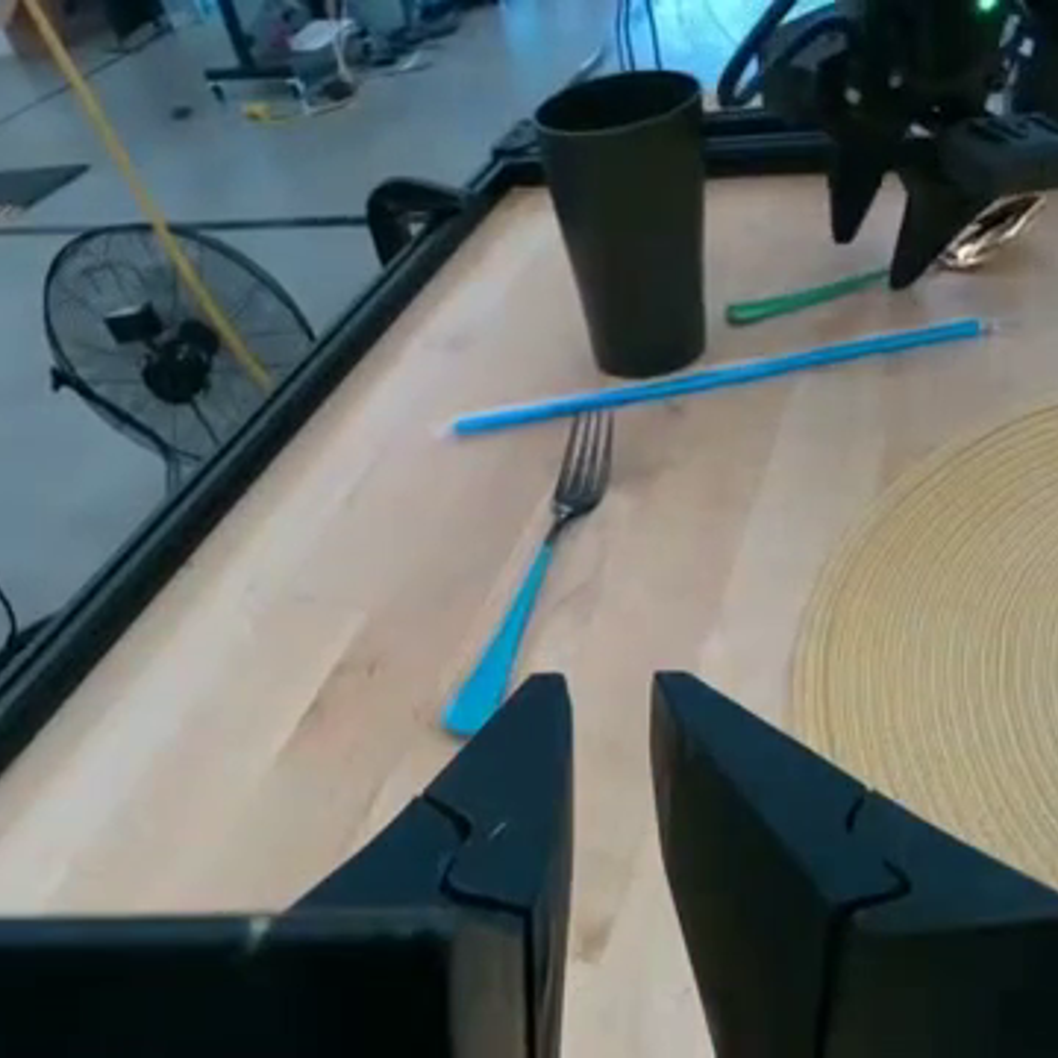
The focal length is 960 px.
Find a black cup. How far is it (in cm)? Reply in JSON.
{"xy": [653, 127], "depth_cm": 40.2}
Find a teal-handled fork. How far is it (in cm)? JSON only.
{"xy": [586, 451], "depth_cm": 45.6}
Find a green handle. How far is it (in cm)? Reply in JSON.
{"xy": [750, 310], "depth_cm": 51.5}
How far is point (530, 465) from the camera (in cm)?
45.9
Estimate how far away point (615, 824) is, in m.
0.308
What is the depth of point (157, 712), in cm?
39.1
